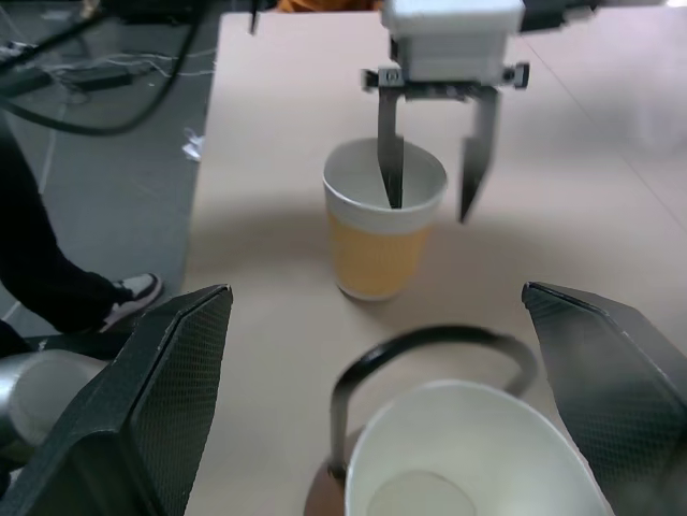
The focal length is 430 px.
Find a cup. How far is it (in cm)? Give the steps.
Position in the image: (378, 241)
Edge pixels: (329, 219), (434, 219)
Size in the image = 434 - 329 = 105 px
Actual size: about 6.1 cm
Depth = focal length * actual size / size in the image = 430 * 6.1 / 105 = 25.0 cm
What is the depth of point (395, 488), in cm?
21.5
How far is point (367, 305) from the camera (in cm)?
29.0
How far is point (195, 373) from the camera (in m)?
0.076
